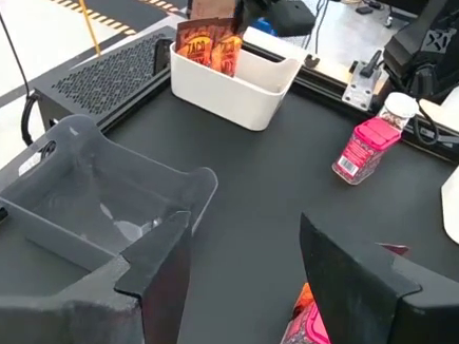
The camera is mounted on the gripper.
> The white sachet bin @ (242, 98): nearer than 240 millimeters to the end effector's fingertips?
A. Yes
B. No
B
